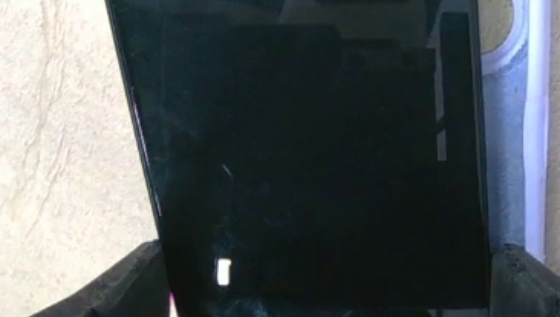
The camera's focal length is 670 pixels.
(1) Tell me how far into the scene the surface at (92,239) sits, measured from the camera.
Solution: 226 mm
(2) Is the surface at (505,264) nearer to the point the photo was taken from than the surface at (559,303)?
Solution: no
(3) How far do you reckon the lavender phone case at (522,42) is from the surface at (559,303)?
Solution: 55 mm
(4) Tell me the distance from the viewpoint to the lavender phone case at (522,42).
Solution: 130 mm
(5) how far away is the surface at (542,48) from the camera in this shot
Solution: 128 mm
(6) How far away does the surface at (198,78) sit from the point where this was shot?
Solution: 137 mm
